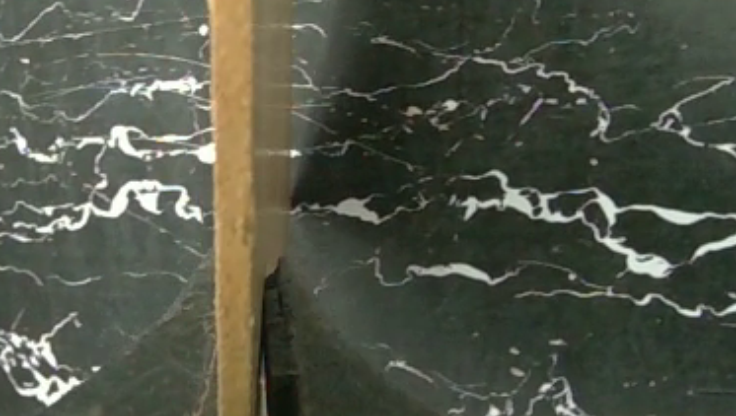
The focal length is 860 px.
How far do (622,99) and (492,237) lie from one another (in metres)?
0.10

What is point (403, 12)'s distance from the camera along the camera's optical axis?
1.587 ft

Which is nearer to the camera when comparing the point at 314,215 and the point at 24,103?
the point at 314,215

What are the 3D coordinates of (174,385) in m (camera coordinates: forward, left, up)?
(0.089, 0.021, -0.019)

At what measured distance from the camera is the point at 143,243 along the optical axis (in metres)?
0.58

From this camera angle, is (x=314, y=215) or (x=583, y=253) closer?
(x=583, y=253)

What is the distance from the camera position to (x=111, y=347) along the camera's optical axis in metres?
0.61

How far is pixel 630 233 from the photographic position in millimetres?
449

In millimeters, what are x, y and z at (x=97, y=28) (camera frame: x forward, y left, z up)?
(577, 190, 126)

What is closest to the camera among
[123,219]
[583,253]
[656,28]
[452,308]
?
[656,28]

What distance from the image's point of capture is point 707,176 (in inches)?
17.00

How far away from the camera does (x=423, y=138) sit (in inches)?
19.23

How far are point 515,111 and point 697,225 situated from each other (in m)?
0.10

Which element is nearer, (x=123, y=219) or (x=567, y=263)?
(x=567, y=263)

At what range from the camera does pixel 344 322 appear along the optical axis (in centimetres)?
52.3

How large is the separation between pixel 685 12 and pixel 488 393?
22.5 centimetres

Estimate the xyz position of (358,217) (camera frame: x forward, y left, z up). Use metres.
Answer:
(0.511, 0.007, -0.005)

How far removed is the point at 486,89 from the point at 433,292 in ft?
0.39

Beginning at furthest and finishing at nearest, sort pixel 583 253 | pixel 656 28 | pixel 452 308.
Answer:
1. pixel 452 308
2. pixel 583 253
3. pixel 656 28

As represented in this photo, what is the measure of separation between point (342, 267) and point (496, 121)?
128 millimetres

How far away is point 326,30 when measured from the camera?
0.51 metres

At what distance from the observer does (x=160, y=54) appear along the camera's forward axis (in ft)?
1.83

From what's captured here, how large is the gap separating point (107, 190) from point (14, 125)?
103mm
